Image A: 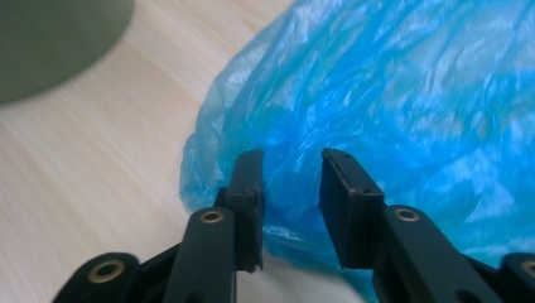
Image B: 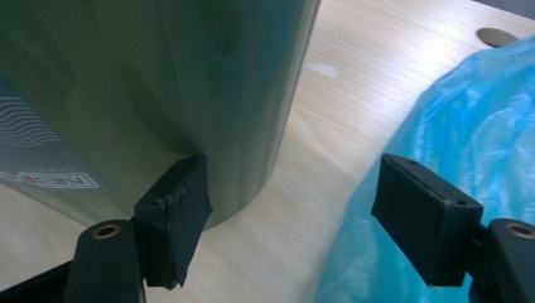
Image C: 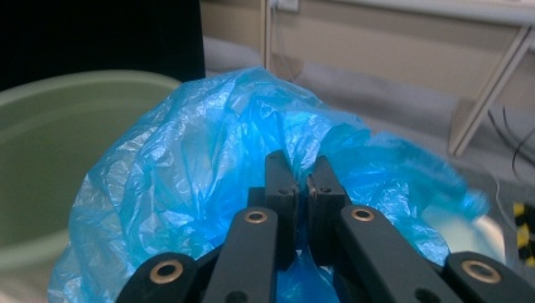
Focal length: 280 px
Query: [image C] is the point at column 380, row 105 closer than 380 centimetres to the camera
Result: Yes
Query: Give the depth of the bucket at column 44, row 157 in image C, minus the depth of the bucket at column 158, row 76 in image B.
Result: 20.7 centimetres
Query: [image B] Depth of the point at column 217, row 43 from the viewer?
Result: 7.7 centimetres
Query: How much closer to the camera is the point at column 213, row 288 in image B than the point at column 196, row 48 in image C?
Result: 128.0 centimetres
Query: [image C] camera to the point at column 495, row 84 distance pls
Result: 122.8 centimetres
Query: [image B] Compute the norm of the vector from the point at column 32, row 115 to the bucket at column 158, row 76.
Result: 3.3 centimetres
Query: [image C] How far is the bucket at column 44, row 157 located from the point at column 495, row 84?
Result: 160.6 centimetres
